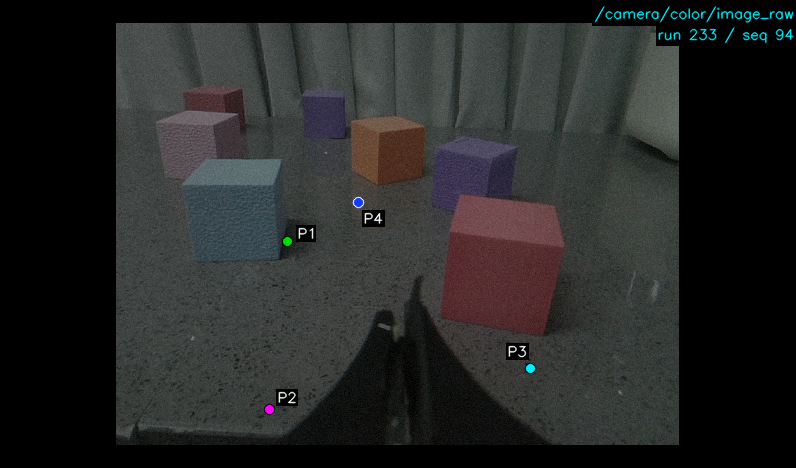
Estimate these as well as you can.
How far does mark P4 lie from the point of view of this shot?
428 mm
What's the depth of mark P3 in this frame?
229 mm
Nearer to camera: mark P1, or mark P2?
mark P2
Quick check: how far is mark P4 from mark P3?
246 mm
